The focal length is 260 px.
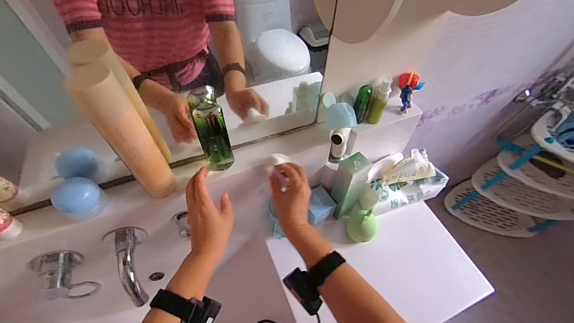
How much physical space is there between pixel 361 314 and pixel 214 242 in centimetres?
23.0

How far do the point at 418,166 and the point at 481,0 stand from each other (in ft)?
1.15

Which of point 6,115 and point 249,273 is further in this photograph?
point 6,115

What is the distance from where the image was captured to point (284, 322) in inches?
21.42

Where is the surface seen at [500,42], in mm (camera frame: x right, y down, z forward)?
(534, -297, 650)

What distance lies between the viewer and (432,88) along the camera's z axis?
68.8 cm

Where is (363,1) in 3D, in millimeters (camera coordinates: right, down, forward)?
(95, -198, 322)

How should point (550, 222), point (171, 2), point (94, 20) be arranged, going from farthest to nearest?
point (550, 222)
point (171, 2)
point (94, 20)

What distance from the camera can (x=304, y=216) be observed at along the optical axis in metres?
0.45

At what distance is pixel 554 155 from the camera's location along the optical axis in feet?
3.73

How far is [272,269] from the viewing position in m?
0.59

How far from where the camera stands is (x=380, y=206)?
0.63 m

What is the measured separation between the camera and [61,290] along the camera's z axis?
43.9 cm

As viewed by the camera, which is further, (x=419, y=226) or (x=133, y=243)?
(x=419, y=226)

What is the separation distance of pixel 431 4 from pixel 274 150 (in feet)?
1.34

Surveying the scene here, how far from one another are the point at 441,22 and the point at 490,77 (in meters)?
0.41

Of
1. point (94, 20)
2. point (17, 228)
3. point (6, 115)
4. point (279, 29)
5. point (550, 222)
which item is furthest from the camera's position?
point (279, 29)

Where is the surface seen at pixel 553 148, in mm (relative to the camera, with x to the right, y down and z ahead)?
(1116, -52, 1088)

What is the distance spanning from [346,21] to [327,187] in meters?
0.37

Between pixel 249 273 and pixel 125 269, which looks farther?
pixel 249 273

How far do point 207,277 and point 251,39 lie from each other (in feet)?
5.95

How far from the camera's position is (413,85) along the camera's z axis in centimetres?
54.4

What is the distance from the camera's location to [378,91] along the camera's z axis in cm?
51.9
